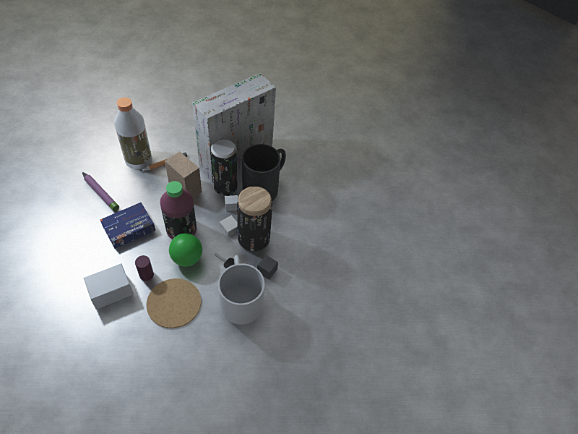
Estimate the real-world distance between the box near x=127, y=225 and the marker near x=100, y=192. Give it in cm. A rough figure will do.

12 centimetres

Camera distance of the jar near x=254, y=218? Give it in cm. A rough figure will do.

97 centimetres

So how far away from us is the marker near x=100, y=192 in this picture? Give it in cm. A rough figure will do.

111 centimetres

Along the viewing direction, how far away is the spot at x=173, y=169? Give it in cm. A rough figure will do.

108 centimetres

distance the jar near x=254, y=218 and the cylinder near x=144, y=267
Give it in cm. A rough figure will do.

23 centimetres

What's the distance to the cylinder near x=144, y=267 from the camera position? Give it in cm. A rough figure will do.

97 centimetres

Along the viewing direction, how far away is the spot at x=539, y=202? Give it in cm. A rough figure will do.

120 centimetres

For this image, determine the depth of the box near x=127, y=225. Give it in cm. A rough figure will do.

105 centimetres

